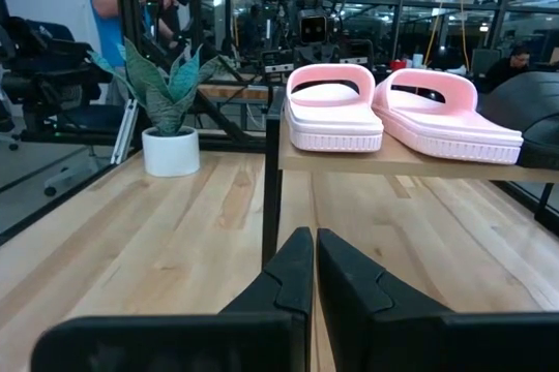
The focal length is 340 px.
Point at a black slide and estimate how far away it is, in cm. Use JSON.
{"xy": [552, 104], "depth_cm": 27.1}
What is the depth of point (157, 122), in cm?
59.1
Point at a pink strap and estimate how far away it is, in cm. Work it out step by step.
Pixel: (324, 71)
Opposite edges: (287, 85), (374, 85)
Apparent size = 374 − 287 = 87 px
True size ≈ 9.4 cm
Depth = focal length × true size ÷ apparent size = 340 × 9.4 ÷ 87 = 36.7 cm
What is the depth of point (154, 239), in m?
0.424
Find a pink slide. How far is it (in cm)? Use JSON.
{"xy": [439, 128], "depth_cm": 26.1}
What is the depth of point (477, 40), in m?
4.180
